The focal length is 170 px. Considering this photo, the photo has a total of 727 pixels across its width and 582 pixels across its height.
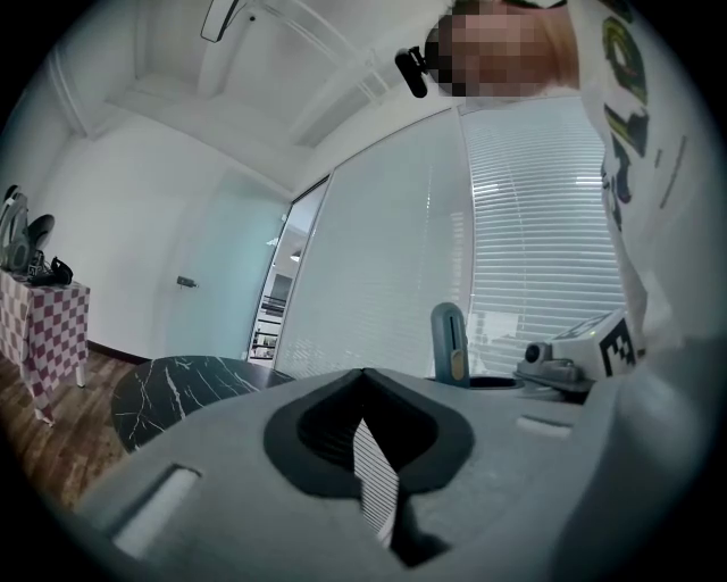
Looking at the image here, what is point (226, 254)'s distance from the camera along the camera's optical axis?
1.64 m

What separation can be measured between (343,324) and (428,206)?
0.68 meters

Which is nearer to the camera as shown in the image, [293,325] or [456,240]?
[456,240]

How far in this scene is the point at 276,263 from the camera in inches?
94.31

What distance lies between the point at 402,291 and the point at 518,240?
1.476ft

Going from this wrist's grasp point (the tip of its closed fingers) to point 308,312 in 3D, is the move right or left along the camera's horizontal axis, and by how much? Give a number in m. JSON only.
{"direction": "left", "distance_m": 0.350}

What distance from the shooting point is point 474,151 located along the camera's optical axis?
23.02 inches

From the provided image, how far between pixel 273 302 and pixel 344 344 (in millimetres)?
2057

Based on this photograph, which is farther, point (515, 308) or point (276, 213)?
point (276, 213)

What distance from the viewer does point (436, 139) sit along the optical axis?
0.76 meters

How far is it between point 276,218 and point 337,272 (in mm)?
1732

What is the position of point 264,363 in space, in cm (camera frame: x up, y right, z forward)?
(-114.3, -147.9, 224.8)

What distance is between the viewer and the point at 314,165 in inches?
80.56

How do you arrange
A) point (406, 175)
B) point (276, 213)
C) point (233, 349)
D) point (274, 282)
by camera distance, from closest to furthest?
point (406, 175) → point (233, 349) → point (276, 213) → point (274, 282)

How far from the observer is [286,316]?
121.9 centimetres

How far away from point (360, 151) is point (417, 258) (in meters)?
1.23

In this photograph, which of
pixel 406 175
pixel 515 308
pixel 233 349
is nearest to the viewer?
pixel 515 308

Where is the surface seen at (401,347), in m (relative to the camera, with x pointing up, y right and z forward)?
(-0.222, 0.144, 0.604)

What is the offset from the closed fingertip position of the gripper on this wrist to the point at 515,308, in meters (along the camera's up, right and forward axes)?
(-0.008, 0.434, 0.287)

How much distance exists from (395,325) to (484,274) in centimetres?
36.3

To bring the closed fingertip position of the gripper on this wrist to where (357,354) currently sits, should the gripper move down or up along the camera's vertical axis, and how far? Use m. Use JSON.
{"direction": "down", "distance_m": 0.241}

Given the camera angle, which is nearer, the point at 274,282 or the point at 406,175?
the point at 406,175

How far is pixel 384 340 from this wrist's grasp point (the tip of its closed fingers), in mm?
576

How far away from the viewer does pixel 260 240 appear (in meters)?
1.95

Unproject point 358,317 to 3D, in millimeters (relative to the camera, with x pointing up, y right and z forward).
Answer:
(-140, -19, 777)

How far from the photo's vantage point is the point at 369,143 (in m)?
1.19

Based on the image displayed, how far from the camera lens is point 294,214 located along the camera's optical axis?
2.29m
